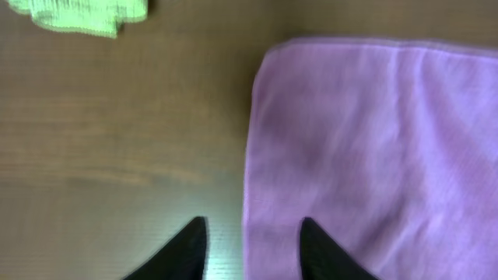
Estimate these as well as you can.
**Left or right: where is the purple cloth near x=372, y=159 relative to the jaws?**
right

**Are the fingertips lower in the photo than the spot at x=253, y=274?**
no

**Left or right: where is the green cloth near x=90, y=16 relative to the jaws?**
left

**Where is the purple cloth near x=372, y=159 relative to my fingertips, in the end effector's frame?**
119 mm right, then 53 mm down, then 142 mm forward

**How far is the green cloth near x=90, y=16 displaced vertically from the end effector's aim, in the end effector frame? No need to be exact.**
73 mm up

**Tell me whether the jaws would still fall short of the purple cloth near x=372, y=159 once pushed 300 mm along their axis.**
no

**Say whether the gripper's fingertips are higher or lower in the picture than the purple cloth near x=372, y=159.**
lower

